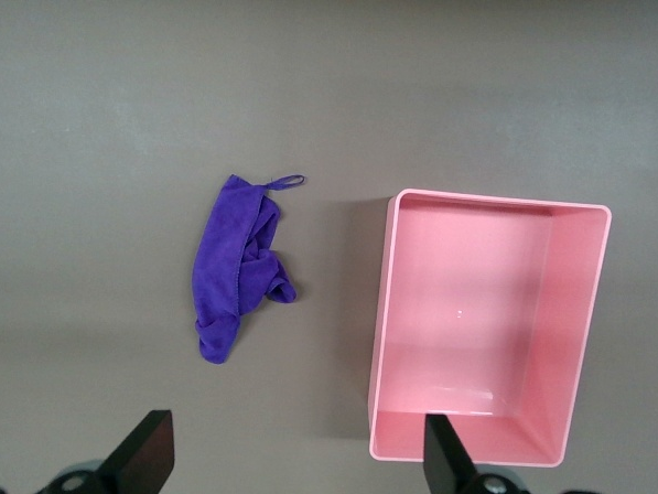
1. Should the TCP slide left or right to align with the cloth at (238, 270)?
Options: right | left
left
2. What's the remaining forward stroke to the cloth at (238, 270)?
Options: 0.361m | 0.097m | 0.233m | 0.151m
0.361m
